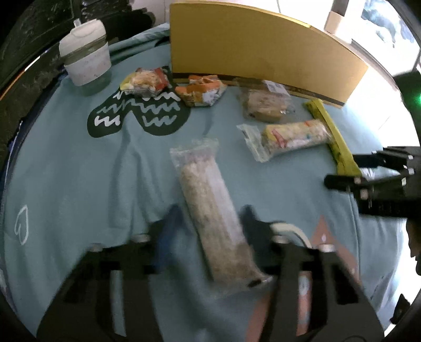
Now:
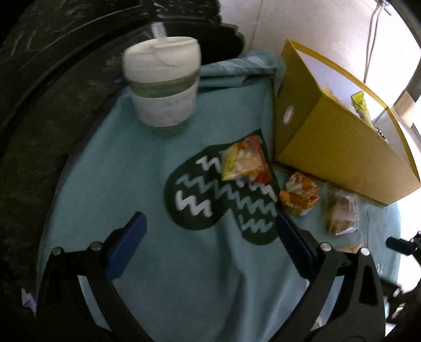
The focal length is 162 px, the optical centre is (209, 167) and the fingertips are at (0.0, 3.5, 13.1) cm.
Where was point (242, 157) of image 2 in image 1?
[139, 75]
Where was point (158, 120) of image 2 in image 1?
[83, 77]
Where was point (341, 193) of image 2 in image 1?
[255, 81]
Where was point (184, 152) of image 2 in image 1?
[105, 95]
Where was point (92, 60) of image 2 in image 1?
[42, 60]
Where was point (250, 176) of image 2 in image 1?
[150, 87]
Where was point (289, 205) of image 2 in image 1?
[188, 95]
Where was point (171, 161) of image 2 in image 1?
[95, 103]
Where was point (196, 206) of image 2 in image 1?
[109, 121]
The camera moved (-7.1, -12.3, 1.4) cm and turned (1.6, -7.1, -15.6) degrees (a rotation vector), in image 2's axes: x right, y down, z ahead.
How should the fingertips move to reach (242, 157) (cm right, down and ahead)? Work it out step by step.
In image 1: (139, 75)
Lens distortion: too large to triangulate
Depth by eye ≈ 16.8 cm
Right of the camera = (x − centre x) × depth / focal length = (242 − 209) × 16.8 / 162 = 3.4 cm
Down from the camera = (y − centre y) × depth / focal length = (157 − 167) × 16.8 / 162 = -1.0 cm
From the fingertips = (right, down, depth) − fingertips = (3.4, -1.0, 16.8) − (0.0, 3.5, 13.1) = (3.4, -4.5, 3.7) cm
Between the fingers? no
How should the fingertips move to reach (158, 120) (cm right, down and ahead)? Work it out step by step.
In image 1: (83, 77)
Lens distortion: too large to triangulate
Depth by eye ≈ 17.1 cm
Right of the camera ≈ -5.8 cm
Down from the camera ≈ -5.3 cm
From the fingertips = (right, down, depth) − fingertips = (-5.8, -5.3, 17.1) − (0.0, 3.5, 13.1) = (-5.8, -8.8, 4.0) cm
Between the fingers? no
